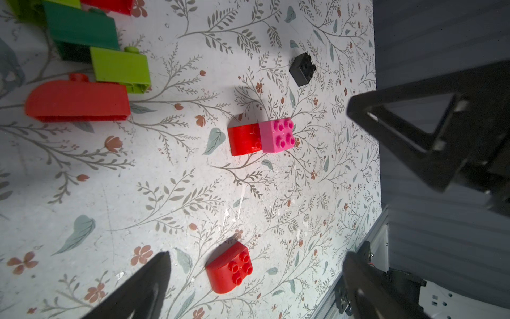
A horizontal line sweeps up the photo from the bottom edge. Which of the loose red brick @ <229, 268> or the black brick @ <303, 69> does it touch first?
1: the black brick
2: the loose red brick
2
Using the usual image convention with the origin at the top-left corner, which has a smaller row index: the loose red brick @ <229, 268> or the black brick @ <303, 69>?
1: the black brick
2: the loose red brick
1
